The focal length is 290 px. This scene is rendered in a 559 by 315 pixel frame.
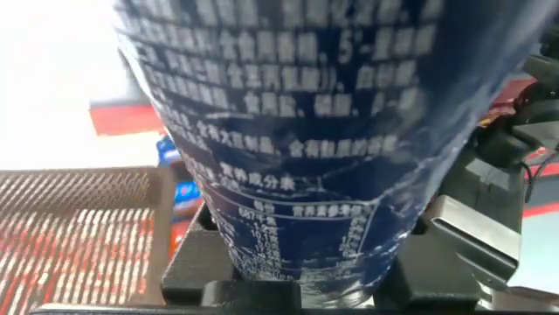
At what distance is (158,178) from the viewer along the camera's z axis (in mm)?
387

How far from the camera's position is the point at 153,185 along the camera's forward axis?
38.8cm

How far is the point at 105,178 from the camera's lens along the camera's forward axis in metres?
0.378

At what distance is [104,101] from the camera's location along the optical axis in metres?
0.372

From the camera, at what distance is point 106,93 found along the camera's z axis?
38.0 centimetres

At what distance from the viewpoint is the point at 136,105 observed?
37.7cm

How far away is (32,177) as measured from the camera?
14.40 inches

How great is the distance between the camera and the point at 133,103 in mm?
377

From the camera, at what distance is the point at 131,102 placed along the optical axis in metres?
0.378
